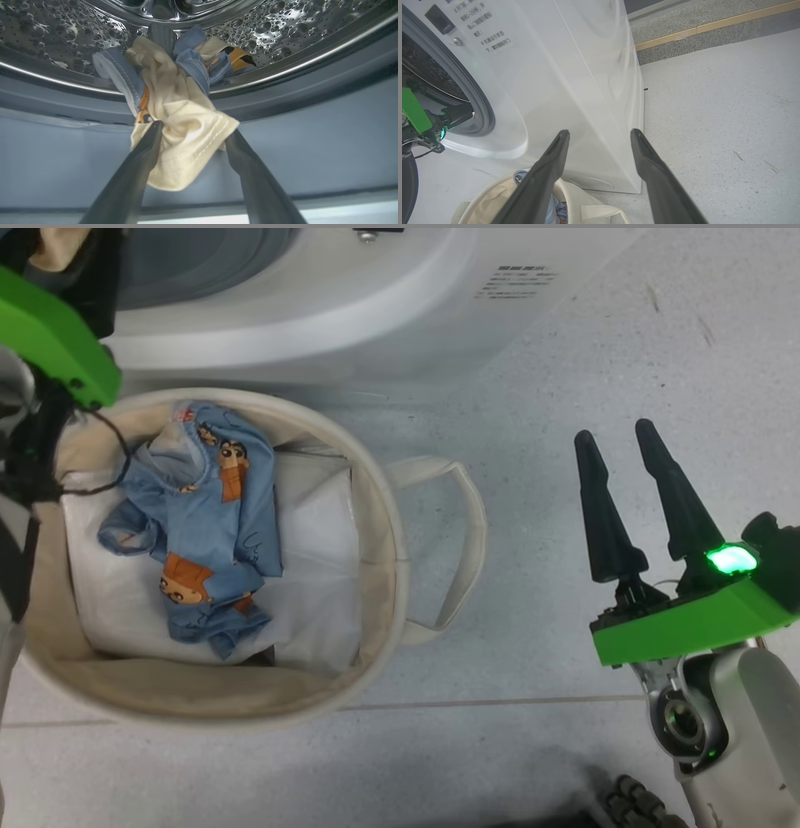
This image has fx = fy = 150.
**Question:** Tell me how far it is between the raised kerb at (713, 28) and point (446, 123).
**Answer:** 0.931 m

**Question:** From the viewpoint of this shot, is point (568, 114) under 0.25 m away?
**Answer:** Yes

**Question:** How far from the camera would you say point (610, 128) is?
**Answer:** 0.236 m

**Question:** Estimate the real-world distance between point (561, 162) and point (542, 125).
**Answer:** 0.136 m

